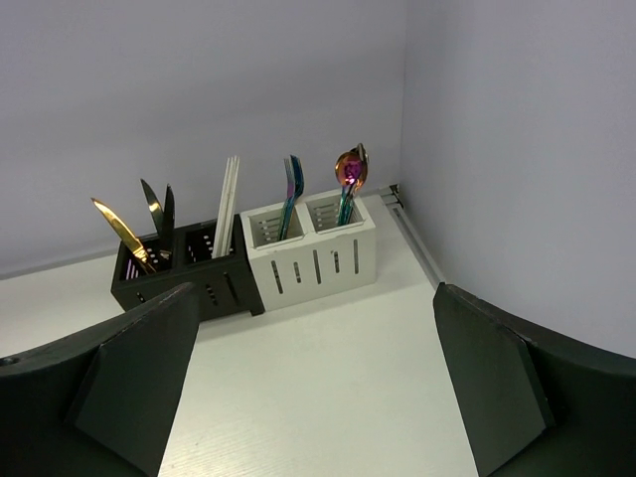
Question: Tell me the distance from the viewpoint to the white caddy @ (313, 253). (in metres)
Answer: 0.566

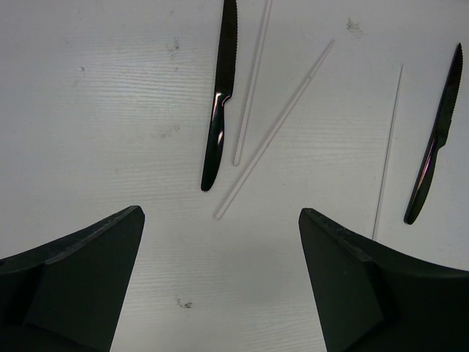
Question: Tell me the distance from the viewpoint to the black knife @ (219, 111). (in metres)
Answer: 0.297

